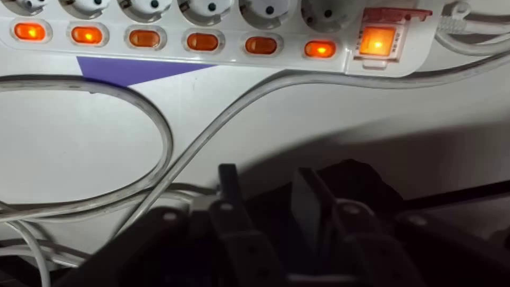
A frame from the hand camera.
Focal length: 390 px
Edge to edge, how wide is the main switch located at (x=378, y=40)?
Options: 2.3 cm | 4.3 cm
2.3 cm
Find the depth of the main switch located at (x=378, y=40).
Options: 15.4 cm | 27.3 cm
27.3 cm
